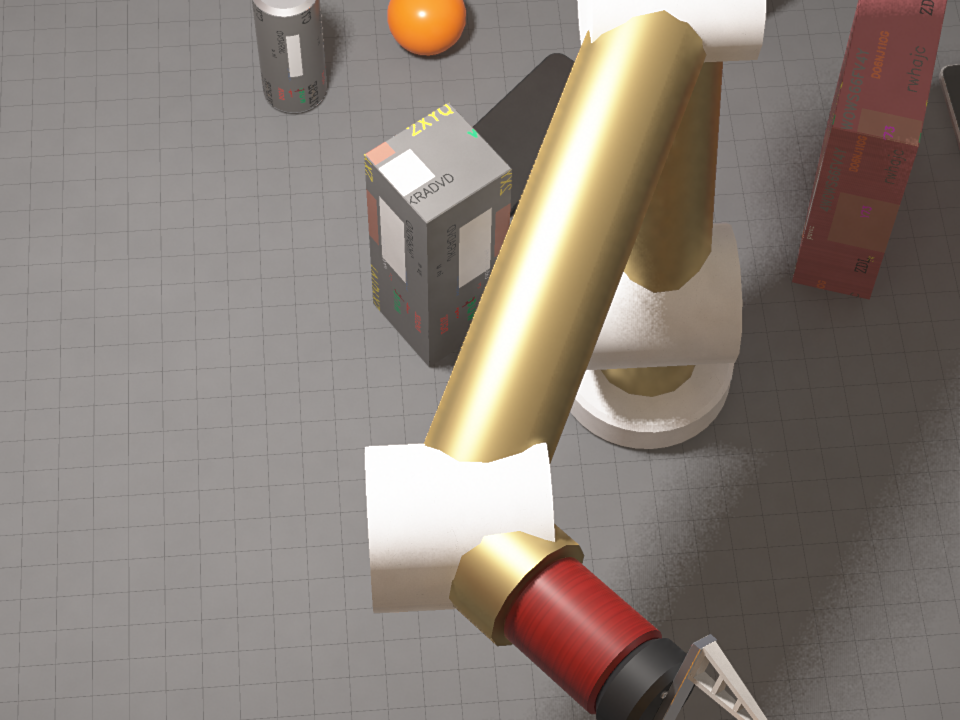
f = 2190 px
Is the box located at <869, 143> more distant from the camera than 3.8 meters? Reply YES or NO.
NO

Tell me which of point <529, 292> and point <864, 287> sits nearer to the lens.
Point <529, 292>, I think.

Compare point <562, 98> with point <821, 244>: which one is closer to the camera?
That's point <562, 98>.

Say the depth of point <609, 414>.
1.63 meters, roughly.

Quick one: depth of point <555, 266>?
About 1.35 meters from the camera.

